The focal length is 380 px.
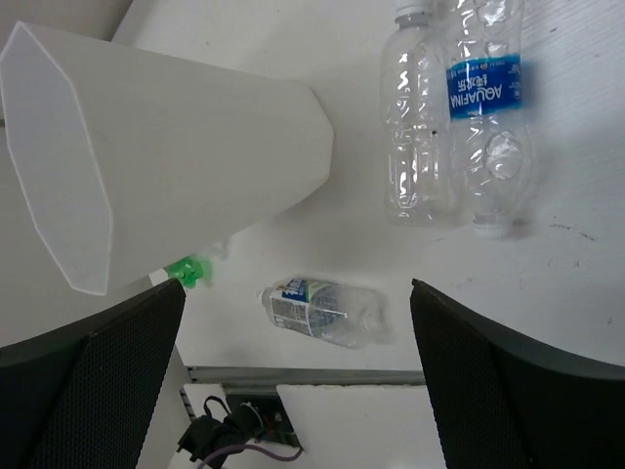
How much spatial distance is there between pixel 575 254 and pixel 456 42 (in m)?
0.219

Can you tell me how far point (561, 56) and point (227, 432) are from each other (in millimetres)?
709

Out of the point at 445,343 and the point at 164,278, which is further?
the point at 164,278

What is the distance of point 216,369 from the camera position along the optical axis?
850mm

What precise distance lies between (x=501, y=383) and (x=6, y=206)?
1053mm

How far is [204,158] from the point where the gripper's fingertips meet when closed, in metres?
0.204

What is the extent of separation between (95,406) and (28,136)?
0.391 meters

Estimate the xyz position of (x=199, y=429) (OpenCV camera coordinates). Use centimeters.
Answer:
(-20.1, 33.5, 67.4)

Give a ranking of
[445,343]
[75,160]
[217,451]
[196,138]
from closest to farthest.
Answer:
[445,343] → [196,138] → [75,160] → [217,451]

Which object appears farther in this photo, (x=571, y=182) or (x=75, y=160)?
(x=75, y=160)

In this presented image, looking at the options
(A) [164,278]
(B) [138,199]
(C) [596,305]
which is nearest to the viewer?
(B) [138,199]

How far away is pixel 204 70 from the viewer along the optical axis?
0.341 m

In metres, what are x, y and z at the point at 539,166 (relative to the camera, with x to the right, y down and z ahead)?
(0.199, -0.065, 0.333)

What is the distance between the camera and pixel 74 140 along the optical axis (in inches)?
15.69

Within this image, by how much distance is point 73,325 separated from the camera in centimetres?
9.6

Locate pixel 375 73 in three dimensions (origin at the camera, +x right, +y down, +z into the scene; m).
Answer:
(0.067, -0.179, 0.410)

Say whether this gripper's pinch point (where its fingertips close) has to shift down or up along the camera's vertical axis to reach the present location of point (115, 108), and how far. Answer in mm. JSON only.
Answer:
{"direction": "up", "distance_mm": 107}

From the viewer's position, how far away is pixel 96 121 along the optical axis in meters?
0.247

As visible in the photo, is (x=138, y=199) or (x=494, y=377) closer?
(x=494, y=377)

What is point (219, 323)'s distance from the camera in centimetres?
77.2

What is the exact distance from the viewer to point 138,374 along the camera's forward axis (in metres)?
0.110

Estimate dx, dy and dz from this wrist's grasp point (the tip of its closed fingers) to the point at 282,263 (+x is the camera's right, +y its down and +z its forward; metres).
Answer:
(-0.040, 0.019, 0.445)

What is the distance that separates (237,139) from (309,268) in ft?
0.847

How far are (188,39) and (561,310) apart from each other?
62.1cm

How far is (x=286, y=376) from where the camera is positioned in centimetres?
67.7

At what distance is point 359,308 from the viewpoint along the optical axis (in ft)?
1.651

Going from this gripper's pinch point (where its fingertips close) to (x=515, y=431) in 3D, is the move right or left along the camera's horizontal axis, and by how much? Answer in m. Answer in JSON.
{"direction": "right", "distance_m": 0.045}
